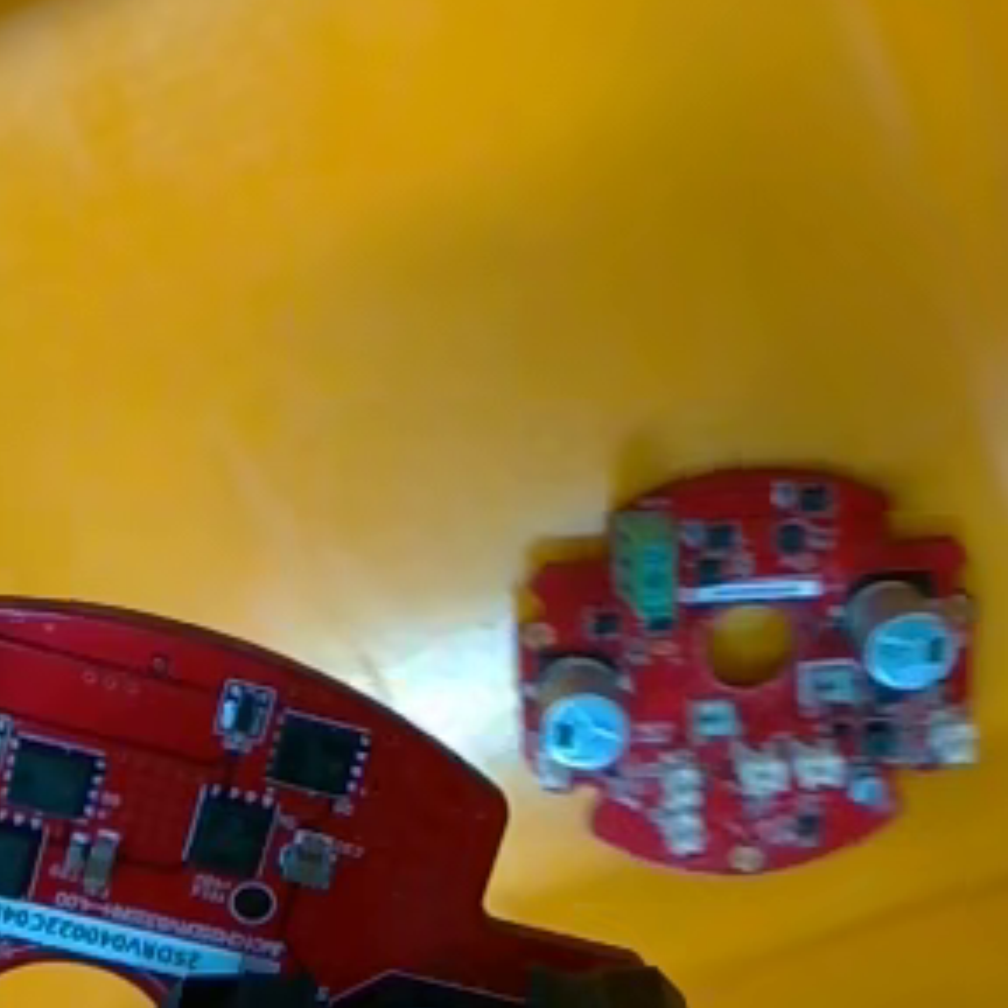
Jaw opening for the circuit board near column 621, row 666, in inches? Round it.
4 inches.
